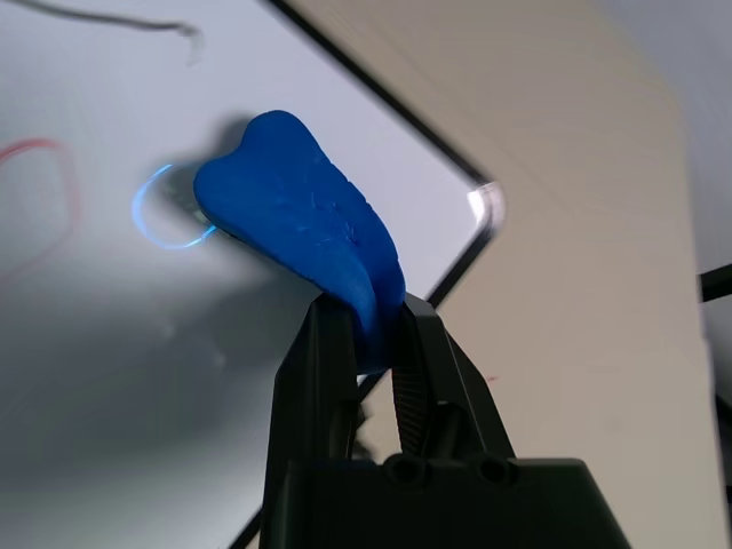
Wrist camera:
Operator: Let me check the distance from the blue eraser at column 300, row 230 to the spot at column 336, row 232.
Robot: ~10 mm
Operator: Depth reading at the spot at column 462, row 400?
Robot: ~87 mm
Operator: Camera distance of the blue eraser at column 300, row 230?
Robot: ~117 mm
